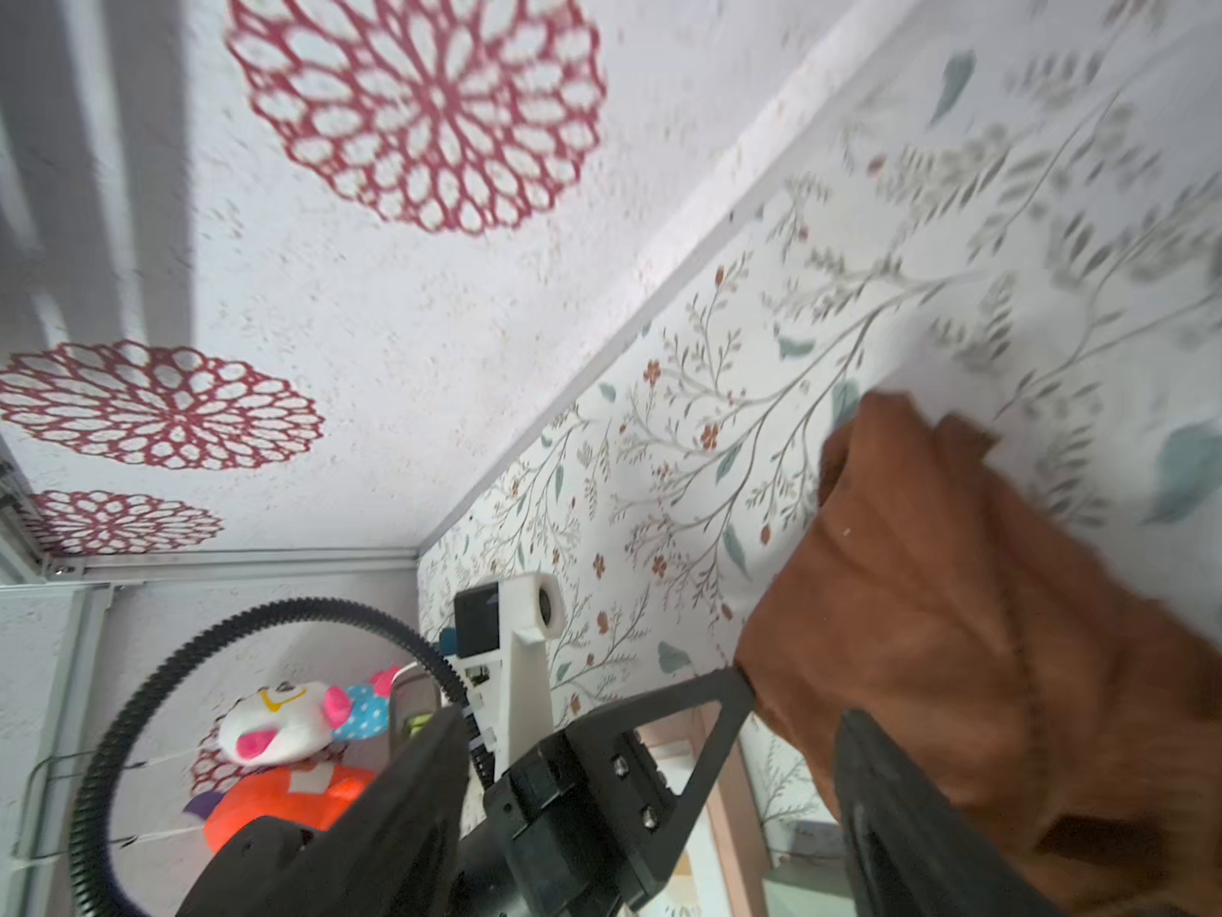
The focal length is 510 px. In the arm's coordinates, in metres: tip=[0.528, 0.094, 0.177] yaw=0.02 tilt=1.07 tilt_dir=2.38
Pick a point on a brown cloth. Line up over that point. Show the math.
Brown cloth: at (939, 616)
Spot straight below the gripper: (959, 662)
Error right in the picture ≈ -0.006 m
Error up in the picture ≈ 0.013 m
Picture right, in the arm's axes = (cos(yaw), sin(yaw)) = (cos(0.02), sin(0.02)) = (1.000, 0.020)
Picture up, in the arm's axes = (-sin(yaw), cos(yaw)) = (-0.020, 1.000)
Move = error right × picture right + error up × picture up = -0.006 × (1.000, 0.020) + 0.013 × (-0.020, 1.000) = (-0.006, 0.013) m
New position = tip + move = (0.528, 0.094) + (-0.006, 0.013) = (0.522, 0.107) m
Length of the move = √((-0.006)² + 0.013²) = 0.014 m
Lined up before the move (within 0.02 m)? 0.014 < 0.02, so yes
